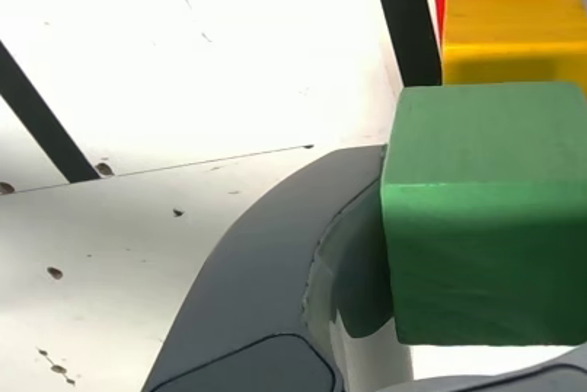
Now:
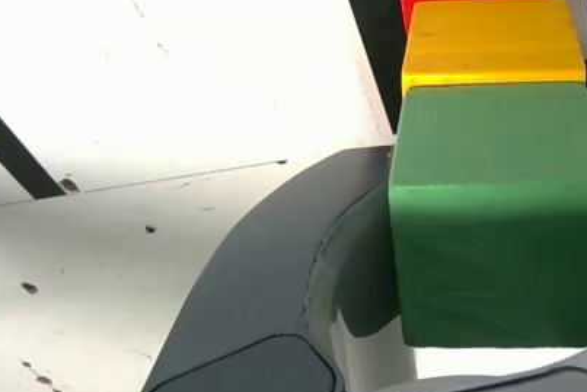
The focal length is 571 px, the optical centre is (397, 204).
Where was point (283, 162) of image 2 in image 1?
[310, 146]
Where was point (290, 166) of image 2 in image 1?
[314, 152]
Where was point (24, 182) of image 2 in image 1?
[60, 166]
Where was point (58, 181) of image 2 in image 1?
[95, 165]
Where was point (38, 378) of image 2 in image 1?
[53, 367]
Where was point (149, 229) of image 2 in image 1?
[176, 213]
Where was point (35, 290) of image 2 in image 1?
[60, 275]
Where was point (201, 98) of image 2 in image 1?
[237, 85]
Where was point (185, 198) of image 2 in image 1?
[214, 182]
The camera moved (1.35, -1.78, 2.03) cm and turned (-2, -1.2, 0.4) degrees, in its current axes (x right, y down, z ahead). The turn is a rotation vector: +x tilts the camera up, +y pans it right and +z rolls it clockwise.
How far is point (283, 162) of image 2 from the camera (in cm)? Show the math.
Match in image 1: (310, 146)
Lens distortion: small
Without the rotation = (310, 146) rotated by (2, 1.2, -0.4) degrees = (321, 127)
Disparity in x = 321 − 283 = 38 px
Pixels from centre = 321 − 397 = -76 px
Depth = (focal length × move right − pixels from centre × move ahead) ÷ disparity = (571 × 1.35 − (-76) × 2.03) ÷ 38 = (770.85 − (-154.28)) ÷ 38 = 925.13 ÷ 38 = 24.3 cm
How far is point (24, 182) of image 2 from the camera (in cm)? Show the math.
Match in image 1: (60, 166)
Lens distortion: small
Without the rotation = (60, 166) rotated by (2, 1.2, -0.4) degrees = (75, 149)
Disparity in x = 75 − 24 = 51 px
Pixels from centre = 75 − 397 = -322 px
Depth = (focal length × move right − pixels from centre × move ahead) ÷ disparity = (571 × 1.35 − (-322) × 2.03) ÷ 51 = (770.85 − (-653.66)) ÷ 51 = 1424.51 ÷ 51 = 27.9 cm
